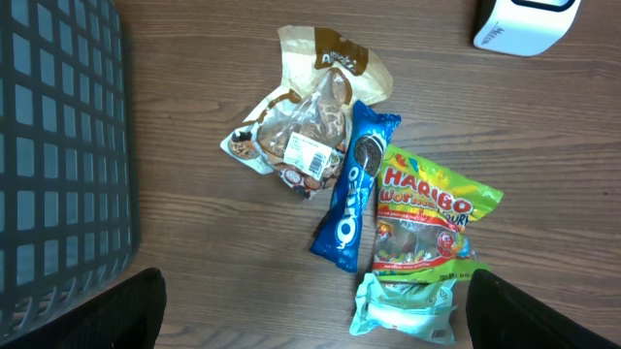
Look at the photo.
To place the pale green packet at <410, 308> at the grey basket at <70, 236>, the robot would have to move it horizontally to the left in the image.
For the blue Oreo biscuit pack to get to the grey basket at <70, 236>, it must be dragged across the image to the left.
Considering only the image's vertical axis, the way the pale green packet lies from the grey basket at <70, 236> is down.
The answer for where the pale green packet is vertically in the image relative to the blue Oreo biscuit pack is down.
